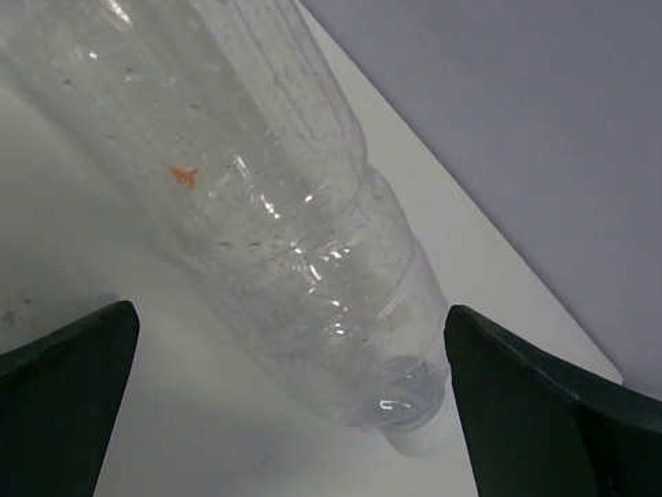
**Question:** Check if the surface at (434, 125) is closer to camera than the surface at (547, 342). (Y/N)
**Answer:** Y

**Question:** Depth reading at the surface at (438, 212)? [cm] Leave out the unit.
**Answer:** 27.1

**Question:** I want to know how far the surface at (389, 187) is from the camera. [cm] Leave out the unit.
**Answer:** 24.0

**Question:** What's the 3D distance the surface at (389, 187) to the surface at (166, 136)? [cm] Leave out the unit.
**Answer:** 11.1

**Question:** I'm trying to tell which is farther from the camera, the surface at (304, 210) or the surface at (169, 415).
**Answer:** surface at (304, 210)

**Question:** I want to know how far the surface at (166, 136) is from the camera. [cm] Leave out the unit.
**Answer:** 15.8

